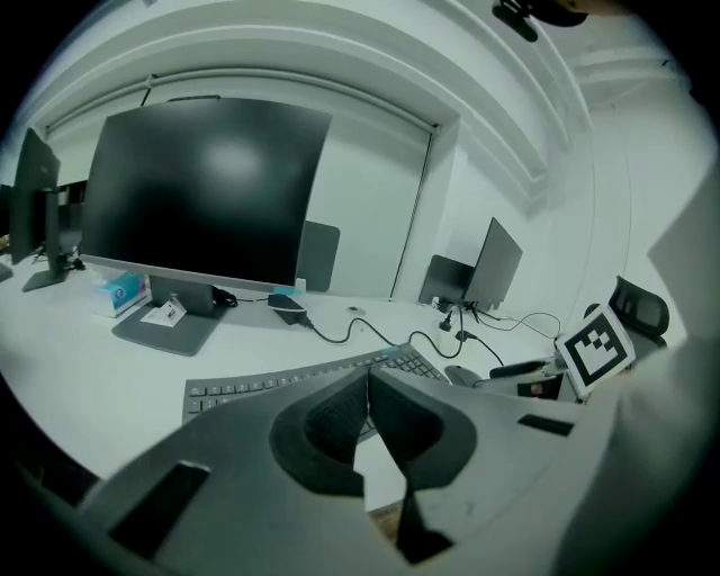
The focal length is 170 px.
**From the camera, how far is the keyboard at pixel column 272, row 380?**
about 19.9 centimeters

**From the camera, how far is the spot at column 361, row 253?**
about 88.0 centimeters

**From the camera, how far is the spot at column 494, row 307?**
about 103.0 centimeters

